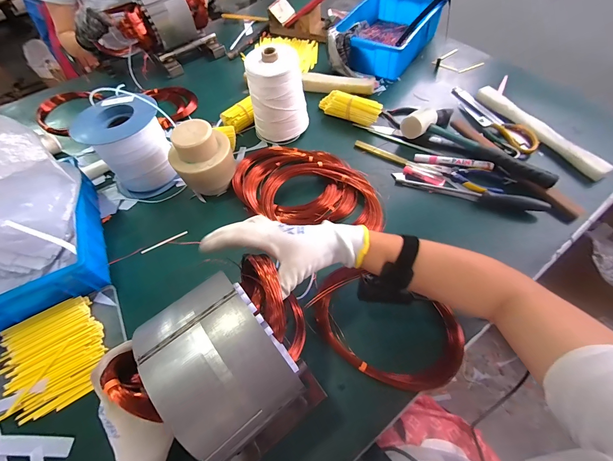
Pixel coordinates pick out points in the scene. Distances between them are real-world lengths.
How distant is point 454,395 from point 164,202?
3.732 ft

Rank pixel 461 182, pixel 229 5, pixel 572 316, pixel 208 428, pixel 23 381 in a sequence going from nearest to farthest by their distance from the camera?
1. pixel 208 428
2. pixel 572 316
3. pixel 23 381
4. pixel 461 182
5. pixel 229 5

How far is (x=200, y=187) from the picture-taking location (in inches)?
22.98

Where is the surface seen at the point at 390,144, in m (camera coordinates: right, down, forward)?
(0.177, -0.183, 0.637)

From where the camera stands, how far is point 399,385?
40.0cm

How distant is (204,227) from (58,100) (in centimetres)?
62.9

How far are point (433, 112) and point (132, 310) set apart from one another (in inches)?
26.76

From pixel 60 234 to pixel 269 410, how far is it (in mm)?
438

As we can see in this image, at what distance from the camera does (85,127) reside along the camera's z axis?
558mm

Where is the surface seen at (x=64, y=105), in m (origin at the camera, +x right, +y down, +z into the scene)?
(-0.650, -0.334, 0.807)

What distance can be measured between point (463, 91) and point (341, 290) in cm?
58.2

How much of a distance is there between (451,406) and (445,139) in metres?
0.94

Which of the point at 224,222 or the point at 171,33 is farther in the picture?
the point at 171,33

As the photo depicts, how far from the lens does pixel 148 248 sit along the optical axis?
55.2 cm

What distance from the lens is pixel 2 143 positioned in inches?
16.81

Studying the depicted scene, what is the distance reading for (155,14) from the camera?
30.53 inches

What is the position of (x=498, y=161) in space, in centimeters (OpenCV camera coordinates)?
(35.8, -12.9, 56.0)

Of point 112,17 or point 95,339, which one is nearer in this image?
point 95,339

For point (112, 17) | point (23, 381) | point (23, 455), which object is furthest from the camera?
point (112, 17)

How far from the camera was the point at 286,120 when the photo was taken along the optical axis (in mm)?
627

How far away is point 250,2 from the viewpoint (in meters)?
2.26

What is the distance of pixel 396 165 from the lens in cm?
60.4

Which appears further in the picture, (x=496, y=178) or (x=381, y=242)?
(x=496, y=178)
